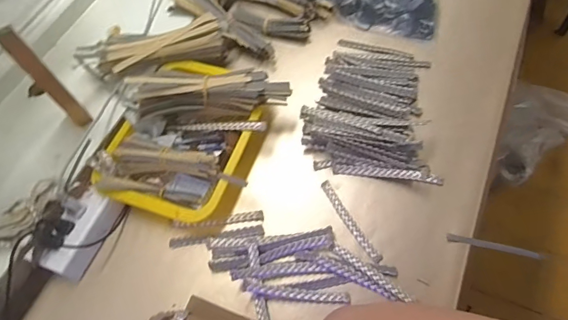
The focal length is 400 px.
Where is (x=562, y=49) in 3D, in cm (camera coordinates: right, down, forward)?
(117.1, -46.5, 160.5)

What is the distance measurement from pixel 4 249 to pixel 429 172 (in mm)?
589

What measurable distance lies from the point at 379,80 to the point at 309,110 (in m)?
0.128

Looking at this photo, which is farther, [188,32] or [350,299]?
[188,32]

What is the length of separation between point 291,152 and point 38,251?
36.3 centimetres

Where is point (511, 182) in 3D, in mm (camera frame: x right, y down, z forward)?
(731, 73, 1219)

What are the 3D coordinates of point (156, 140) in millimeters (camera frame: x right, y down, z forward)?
(-189, -28, 616)

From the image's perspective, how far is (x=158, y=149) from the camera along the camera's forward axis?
1.947 feet

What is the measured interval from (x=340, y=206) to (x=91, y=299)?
1.190ft

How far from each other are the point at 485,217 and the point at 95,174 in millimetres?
1119

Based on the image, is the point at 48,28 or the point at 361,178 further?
the point at 48,28

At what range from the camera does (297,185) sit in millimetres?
590

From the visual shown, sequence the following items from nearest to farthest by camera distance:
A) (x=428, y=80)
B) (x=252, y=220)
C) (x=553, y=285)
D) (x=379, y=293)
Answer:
1. (x=379, y=293)
2. (x=252, y=220)
3. (x=428, y=80)
4. (x=553, y=285)

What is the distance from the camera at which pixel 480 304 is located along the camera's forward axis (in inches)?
43.81

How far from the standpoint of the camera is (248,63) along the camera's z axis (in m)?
0.729

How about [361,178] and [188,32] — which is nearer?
[361,178]

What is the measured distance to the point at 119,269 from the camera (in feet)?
1.868

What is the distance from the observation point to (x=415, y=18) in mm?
677

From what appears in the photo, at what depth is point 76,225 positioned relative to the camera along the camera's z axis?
1.845 ft

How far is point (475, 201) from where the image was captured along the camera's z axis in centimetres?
53.8

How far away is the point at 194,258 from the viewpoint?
55.5 cm

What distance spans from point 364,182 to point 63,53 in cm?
56.7

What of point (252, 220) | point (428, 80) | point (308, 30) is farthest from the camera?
point (308, 30)
